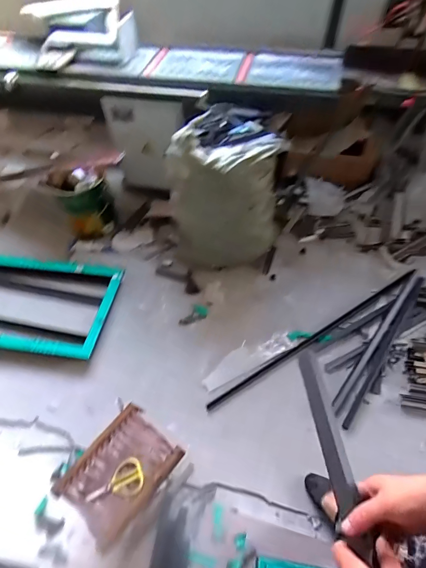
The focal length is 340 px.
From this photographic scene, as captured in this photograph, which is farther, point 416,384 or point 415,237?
point 415,237

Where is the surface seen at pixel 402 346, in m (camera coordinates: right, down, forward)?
(0.819, 0.272, 1.488)

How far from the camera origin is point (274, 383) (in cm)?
145.9

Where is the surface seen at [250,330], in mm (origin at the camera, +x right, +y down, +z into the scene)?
(183, 224, 1670)

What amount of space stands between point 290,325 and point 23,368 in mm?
1248

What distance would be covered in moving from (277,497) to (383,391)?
1.947 ft

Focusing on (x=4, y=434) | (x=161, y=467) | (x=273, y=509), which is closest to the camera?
(x=161, y=467)

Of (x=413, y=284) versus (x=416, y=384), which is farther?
(x=413, y=284)

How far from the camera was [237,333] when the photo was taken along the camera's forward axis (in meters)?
1.64

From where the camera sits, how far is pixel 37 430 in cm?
133.5

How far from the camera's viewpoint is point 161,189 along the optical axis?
2.12 metres

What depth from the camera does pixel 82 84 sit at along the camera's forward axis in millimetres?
1645

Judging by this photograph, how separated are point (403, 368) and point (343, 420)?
1.162 ft

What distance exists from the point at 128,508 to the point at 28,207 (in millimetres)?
1834

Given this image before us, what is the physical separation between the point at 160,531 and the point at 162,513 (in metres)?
0.05

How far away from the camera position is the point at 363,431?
1317 mm

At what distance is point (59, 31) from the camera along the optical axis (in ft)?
5.73

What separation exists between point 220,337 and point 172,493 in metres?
0.67

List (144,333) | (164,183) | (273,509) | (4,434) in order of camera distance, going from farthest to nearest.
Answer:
(164,183)
(144,333)
(4,434)
(273,509)

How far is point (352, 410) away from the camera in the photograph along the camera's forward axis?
134.9cm

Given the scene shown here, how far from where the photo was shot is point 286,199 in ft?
6.19

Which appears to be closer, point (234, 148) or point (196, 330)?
point (234, 148)

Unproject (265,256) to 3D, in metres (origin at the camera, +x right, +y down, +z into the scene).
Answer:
(0.269, -0.143, 1.770)
